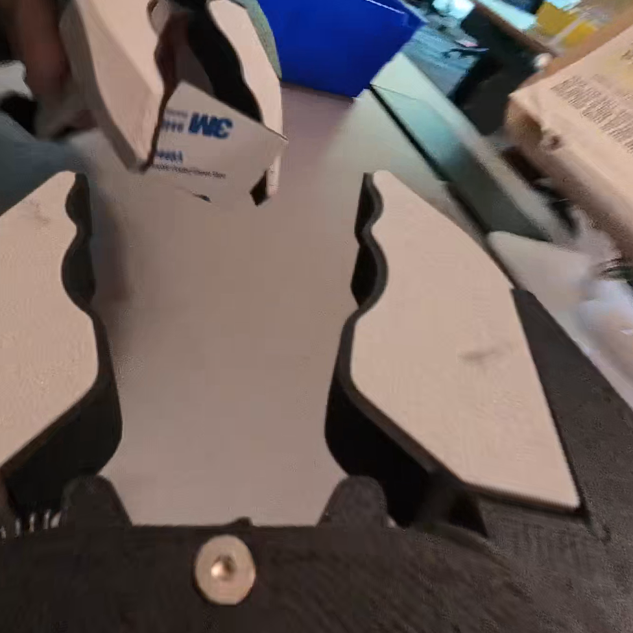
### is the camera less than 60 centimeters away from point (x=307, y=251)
Yes

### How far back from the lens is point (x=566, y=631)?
I'd estimate 5.8 centimeters.

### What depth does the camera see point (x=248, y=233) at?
That's 31.2 centimeters.

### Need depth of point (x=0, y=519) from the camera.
6.4 centimeters from the camera.

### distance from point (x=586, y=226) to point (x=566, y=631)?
44.4 centimeters or so.

